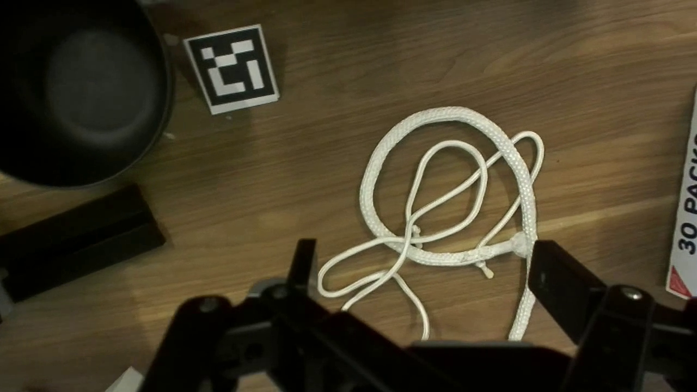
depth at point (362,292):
16.9 in.
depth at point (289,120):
15.3 in.
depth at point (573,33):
15.5 in.
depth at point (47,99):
14.1 in.
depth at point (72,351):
16.9 in.
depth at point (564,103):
16.1 in.
